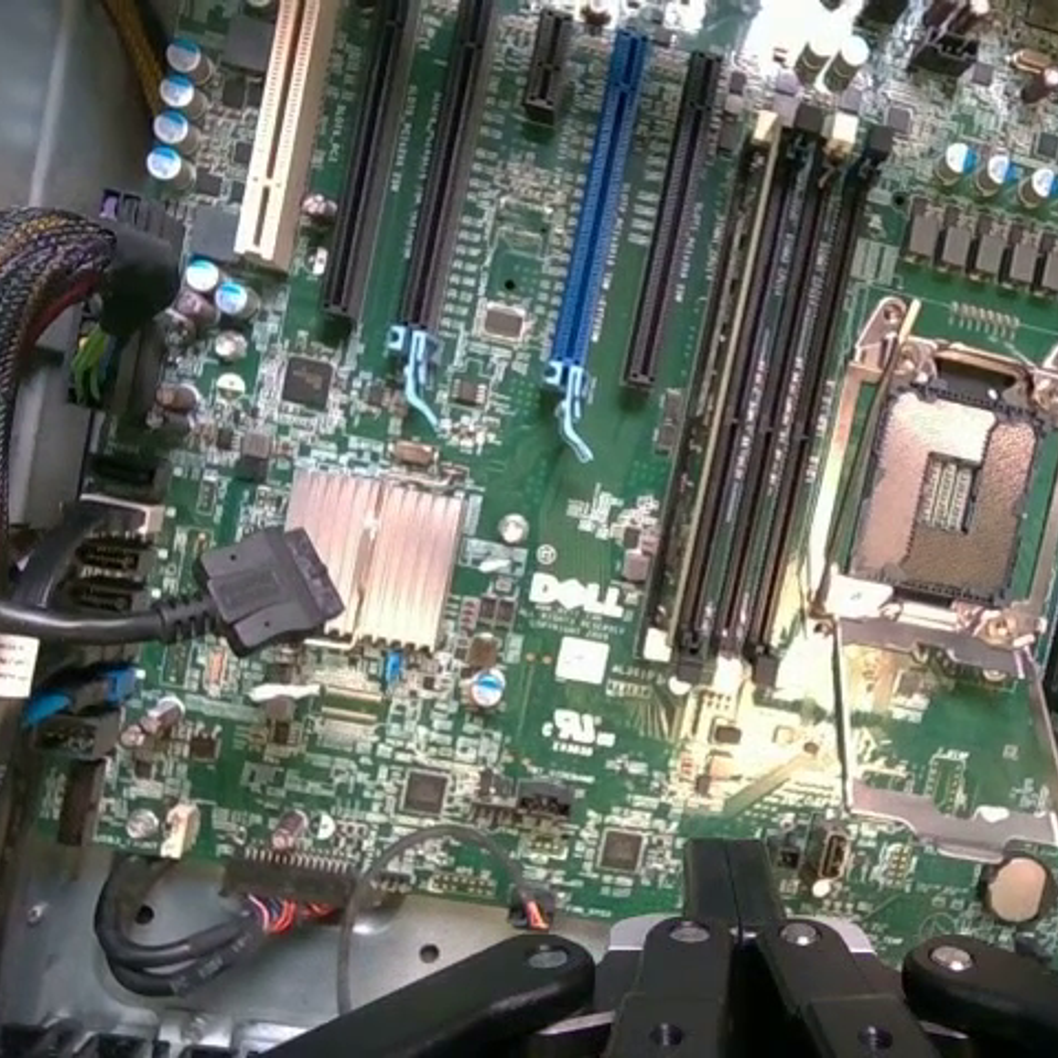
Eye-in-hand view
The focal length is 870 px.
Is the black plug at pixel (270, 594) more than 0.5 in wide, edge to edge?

Yes.

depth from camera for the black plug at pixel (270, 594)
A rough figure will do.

17 cm.

